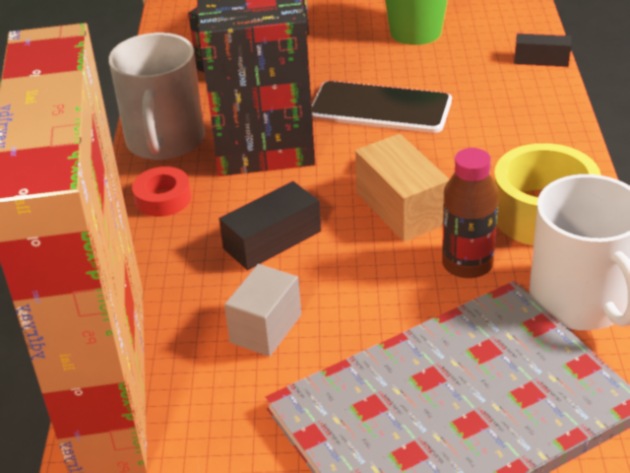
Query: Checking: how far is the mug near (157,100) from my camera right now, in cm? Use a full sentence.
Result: The depth of the mug near (157,100) is 110.5 centimeters.
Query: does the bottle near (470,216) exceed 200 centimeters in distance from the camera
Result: no
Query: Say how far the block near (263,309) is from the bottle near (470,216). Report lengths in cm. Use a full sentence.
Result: Between the block near (263,309) and the bottle near (470,216), the distance is 19.5 centimeters.
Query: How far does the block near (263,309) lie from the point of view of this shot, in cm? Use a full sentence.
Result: From the viewpoint of this photo, the block near (263,309) is 90.3 centimeters away.
